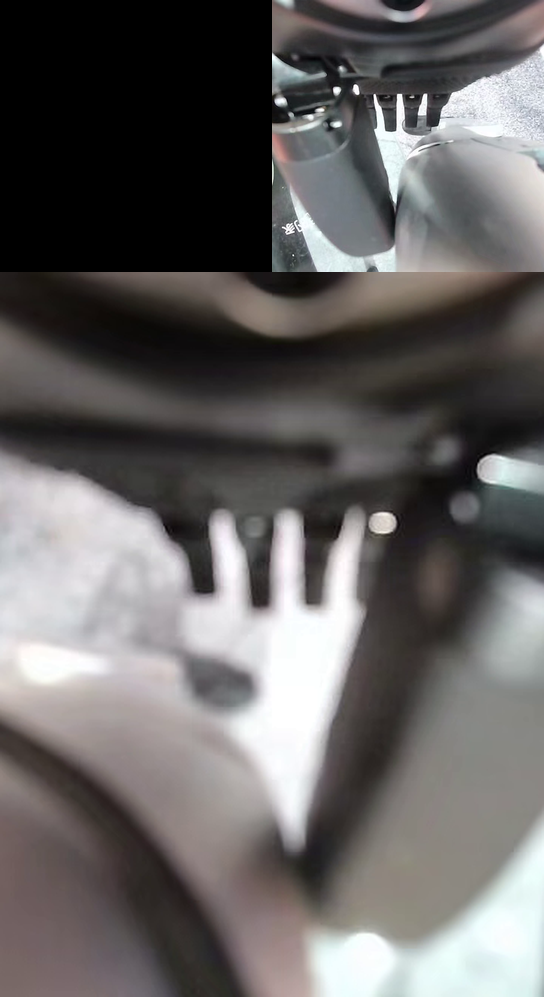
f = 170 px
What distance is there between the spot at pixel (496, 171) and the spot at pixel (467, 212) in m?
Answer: 0.035 m
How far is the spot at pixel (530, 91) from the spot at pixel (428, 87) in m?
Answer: 0.553 m
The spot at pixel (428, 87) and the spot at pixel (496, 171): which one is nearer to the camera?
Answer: the spot at pixel (428, 87)
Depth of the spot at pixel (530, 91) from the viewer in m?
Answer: 0.507 m
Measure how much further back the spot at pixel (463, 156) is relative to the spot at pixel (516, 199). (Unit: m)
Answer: 0.034 m
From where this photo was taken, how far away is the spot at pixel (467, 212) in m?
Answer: 0.089 m
